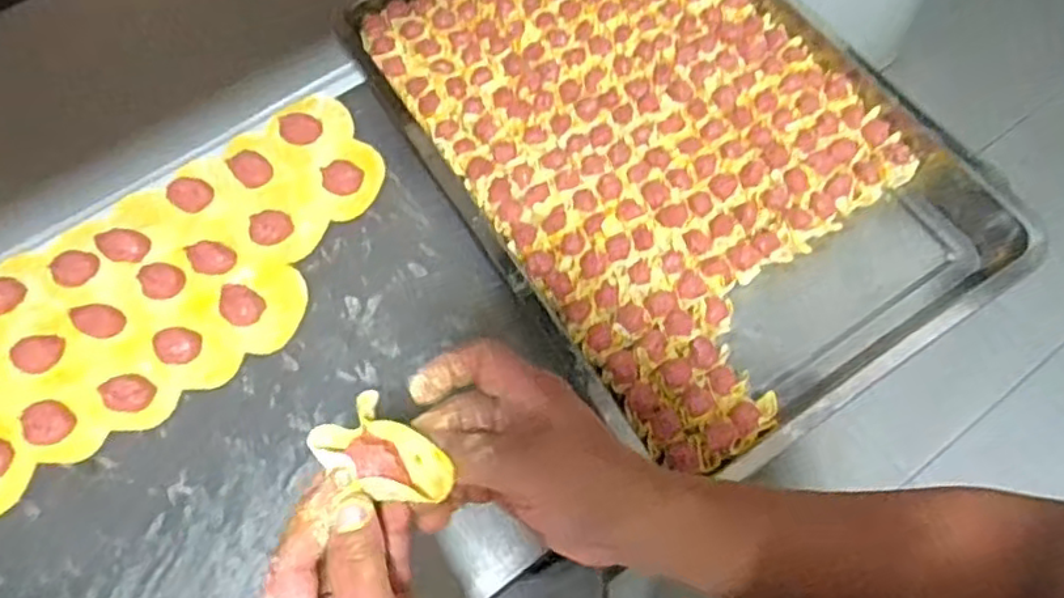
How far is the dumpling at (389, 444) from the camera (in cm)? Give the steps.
Opposite edges: (355, 400), (454, 489)
Real span ~ 6.6 cm
Span in pixels = sqrt((454 - 355)**2 + (489 - 400)**2) = 133 px
Focal length ~ 760 px
Distance = focal length * real span / span in pixels = 760 * 6.6 / 133 = 37.7 cm
